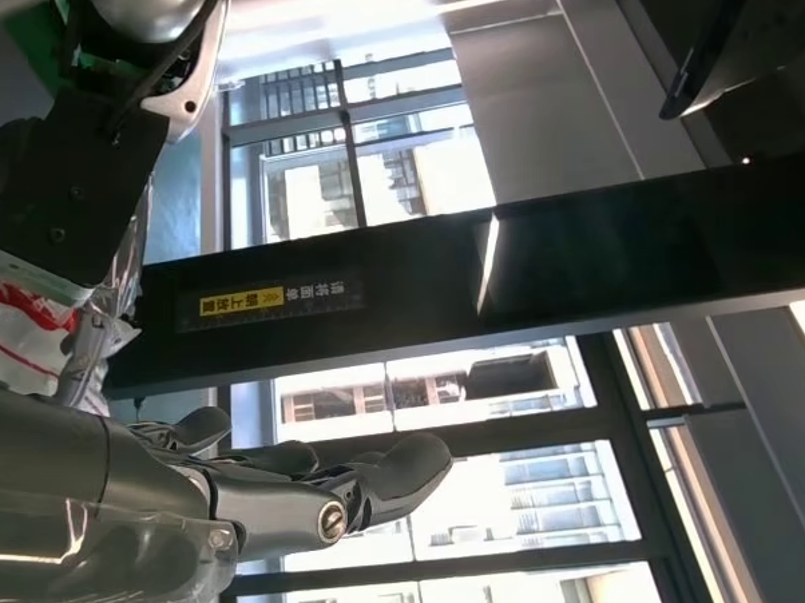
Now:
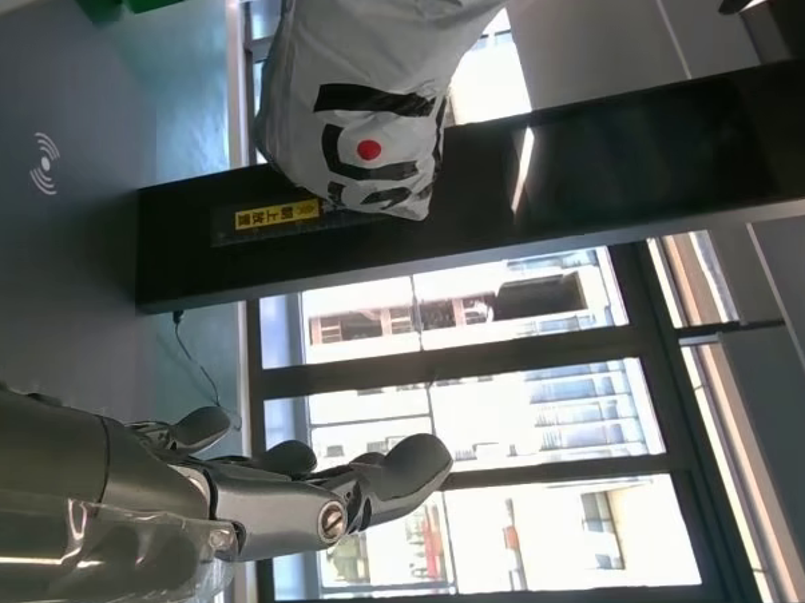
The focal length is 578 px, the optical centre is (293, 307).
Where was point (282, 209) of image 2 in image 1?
[247, 296]
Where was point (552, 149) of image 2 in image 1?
[516, 241]
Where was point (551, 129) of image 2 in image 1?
[514, 222]
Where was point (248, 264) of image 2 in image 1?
[211, 349]
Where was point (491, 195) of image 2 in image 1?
[457, 285]
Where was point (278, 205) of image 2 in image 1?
[243, 292]
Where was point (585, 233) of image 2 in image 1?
[549, 324]
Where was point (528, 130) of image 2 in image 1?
[493, 223]
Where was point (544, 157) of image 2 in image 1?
[508, 249]
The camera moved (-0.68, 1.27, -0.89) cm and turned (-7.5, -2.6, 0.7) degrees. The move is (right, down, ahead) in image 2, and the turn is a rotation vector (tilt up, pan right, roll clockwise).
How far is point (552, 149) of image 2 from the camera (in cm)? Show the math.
In image 1: (516, 241)
Lens distortion: small
Without the rotation = (516, 241) rotated by (7.5, 2.6, -0.7) degrees = (551, 158)
Disparity in y = 158 - 149 = 9 px, too small to triangulate
Estimated depth ≈ 57.7 cm
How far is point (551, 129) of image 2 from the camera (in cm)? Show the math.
In image 1: (514, 222)
Lens distortion: small
Without the rotation = (514, 222) rotated by (7.5, 2.6, -0.7) degrees = (550, 137)
Disparity in y = 137 - 129 = 8 px, too small to triangulate
Estimated depth ≈ 58.4 cm
